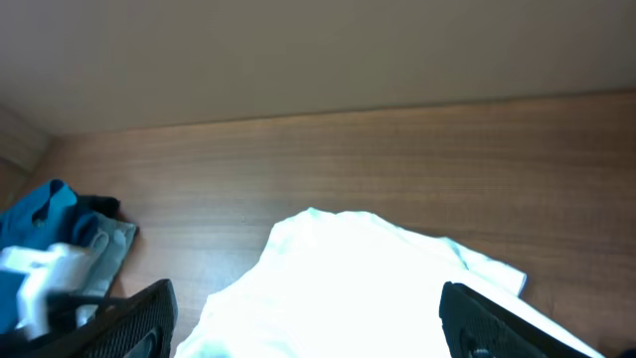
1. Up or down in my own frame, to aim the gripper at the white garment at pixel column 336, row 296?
You'd move down.
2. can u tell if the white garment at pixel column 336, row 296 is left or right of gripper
Hmm, right.
